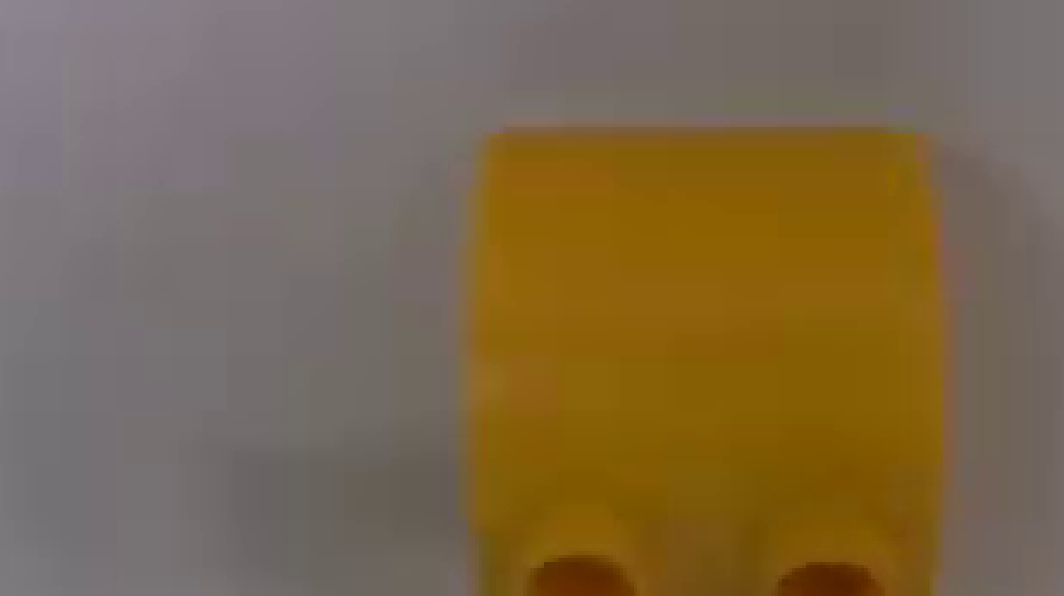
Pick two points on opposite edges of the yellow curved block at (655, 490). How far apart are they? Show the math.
Physical size ~ 3.0 cm
Opposite edges: (470, 490), (941, 490)
Apparent size = 941 - 470 = 471 px
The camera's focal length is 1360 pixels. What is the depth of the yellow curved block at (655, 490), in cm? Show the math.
Distance from the camera = focal length * physical size / apparent size = 1360 * 3.0 / 471 = 8.7 cm
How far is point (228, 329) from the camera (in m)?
0.112
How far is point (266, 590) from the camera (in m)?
0.123
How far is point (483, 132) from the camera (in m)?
0.103
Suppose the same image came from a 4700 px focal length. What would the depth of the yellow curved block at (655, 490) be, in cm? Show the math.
Distance from the camera = focal length * physical size / apparent size = 4700 * 3.0 / 471 = 29.9 cm
